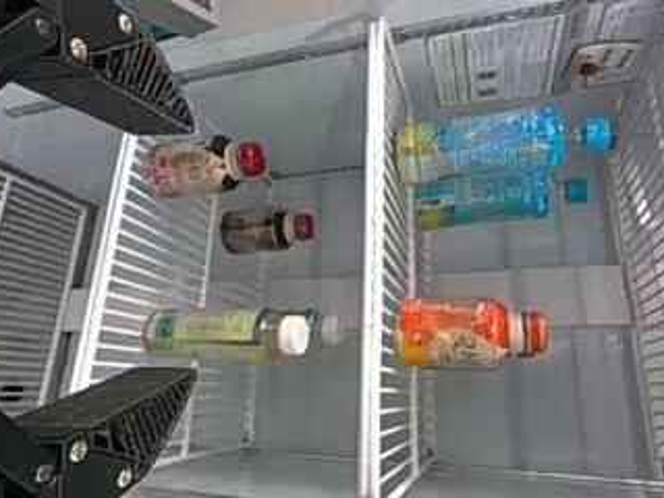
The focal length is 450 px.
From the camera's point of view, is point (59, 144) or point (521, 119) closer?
point (521, 119)

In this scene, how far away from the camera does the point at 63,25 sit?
0.111 meters

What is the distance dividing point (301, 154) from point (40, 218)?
21.69 inches

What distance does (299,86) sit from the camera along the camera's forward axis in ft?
1.897

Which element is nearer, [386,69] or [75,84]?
[75,84]

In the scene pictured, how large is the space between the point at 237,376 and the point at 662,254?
2.045 feet

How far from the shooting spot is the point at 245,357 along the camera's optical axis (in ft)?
1.647

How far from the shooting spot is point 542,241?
2.211 feet

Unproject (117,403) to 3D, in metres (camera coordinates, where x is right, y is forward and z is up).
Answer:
(-0.064, 0.137, -0.046)

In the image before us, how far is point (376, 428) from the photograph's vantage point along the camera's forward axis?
0.339 m

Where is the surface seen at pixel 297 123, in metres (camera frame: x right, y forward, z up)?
(-0.049, 0.659, 0.183)

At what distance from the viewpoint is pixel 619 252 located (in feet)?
2.041

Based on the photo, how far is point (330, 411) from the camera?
700mm

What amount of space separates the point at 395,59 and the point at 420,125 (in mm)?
99

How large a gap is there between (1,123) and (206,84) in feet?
1.192

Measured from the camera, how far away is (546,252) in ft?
2.193

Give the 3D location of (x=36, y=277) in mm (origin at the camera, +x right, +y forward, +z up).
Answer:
(-568, 891, -54)

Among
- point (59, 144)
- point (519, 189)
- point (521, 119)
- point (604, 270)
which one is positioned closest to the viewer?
point (521, 119)

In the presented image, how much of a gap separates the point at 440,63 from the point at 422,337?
0.325 metres

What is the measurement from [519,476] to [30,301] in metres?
0.891

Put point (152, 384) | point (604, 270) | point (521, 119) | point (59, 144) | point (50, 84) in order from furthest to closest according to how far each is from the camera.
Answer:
point (59, 144) → point (604, 270) → point (521, 119) → point (152, 384) → point (50, 84)

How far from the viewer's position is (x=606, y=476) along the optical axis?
56.1 centimetres

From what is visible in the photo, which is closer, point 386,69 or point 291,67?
point 386,69
